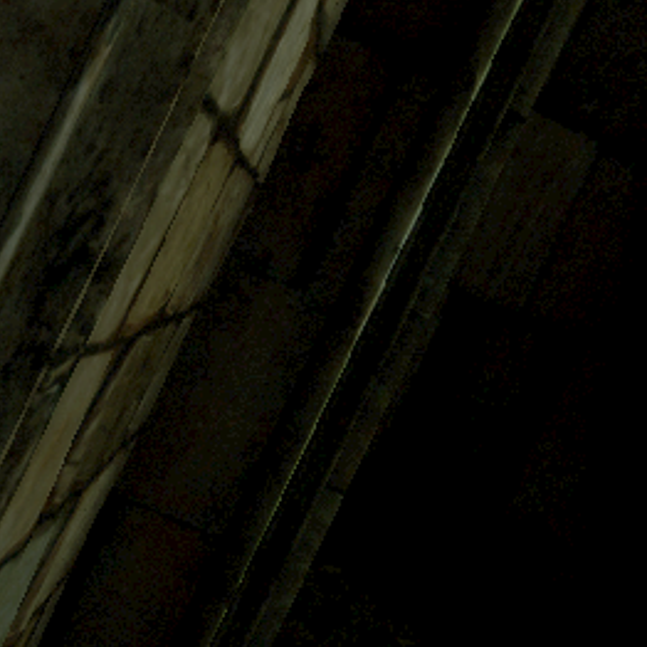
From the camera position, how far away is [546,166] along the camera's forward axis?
4717 mm

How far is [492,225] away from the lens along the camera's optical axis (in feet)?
15.5

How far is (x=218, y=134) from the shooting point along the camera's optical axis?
1.18 m

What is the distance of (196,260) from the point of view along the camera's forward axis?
5.20ft

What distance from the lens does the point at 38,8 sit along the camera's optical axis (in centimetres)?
80

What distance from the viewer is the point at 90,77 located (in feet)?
2.66

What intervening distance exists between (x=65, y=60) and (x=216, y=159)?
45 cm

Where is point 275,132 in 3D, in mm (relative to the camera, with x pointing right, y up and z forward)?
(-116, 461, 1862)

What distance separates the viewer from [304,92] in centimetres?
203

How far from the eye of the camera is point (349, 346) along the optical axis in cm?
203

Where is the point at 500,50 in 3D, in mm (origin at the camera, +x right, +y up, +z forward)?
(465, 724, 2048)

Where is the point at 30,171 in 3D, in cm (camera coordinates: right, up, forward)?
(-31, 16, 82)

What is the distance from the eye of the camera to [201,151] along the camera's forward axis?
3.62ft
